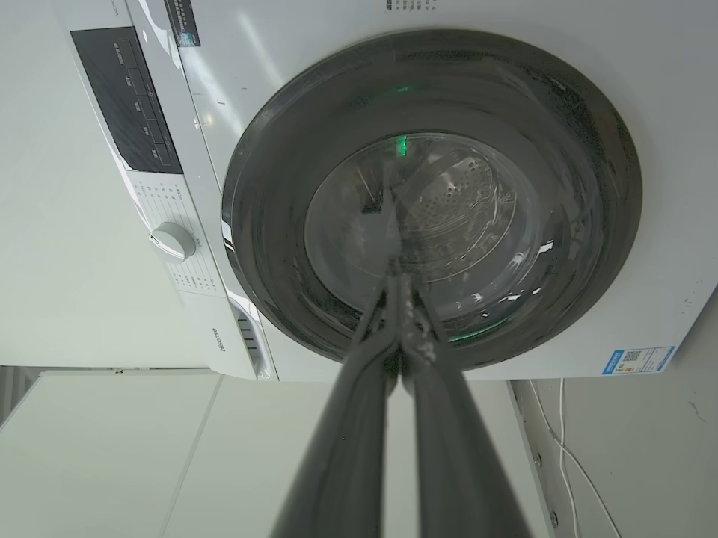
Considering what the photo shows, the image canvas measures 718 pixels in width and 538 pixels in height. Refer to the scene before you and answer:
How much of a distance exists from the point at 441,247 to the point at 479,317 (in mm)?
127

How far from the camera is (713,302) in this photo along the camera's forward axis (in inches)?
21.22

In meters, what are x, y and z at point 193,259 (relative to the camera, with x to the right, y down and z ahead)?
(-0.232, -0.014, 0.540)

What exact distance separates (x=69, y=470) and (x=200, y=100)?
59.97 inches

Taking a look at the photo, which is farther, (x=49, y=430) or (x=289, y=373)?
(x=49, y=430)

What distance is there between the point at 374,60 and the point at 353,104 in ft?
0.163

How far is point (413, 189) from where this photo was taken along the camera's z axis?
0.467m

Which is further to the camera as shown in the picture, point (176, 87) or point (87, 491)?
point (87, 491)

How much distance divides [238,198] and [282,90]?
0.386ft

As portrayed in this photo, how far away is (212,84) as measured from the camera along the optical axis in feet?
1.255

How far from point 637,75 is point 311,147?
13.87 inches

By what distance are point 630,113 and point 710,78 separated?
92 mm

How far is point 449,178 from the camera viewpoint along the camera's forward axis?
1.486 feet

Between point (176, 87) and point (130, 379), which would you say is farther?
point (130, 379)

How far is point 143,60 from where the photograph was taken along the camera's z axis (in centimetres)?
38.2

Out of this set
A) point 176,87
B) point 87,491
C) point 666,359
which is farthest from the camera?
point 87,491

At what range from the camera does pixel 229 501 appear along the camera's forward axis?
1183mm

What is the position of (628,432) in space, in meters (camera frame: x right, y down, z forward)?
(0.612, 0.374, 0.771)

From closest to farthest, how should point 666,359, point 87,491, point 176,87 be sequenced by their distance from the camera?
point 176,87, point 666,359, point 87,491

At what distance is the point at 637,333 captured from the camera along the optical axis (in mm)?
565

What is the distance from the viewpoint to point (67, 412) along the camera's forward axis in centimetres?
149.3

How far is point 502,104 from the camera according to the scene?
32.8 centimetres

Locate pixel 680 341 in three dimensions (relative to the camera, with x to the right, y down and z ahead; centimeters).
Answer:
(55.8, 12.7, 57.7)
